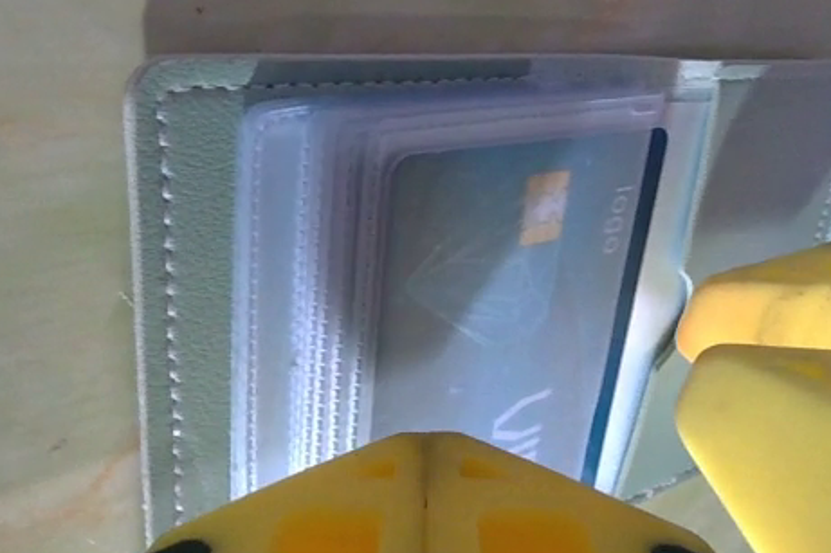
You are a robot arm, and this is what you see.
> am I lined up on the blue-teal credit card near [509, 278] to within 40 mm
Yep
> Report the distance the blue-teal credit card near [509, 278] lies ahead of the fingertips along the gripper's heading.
22 mm.
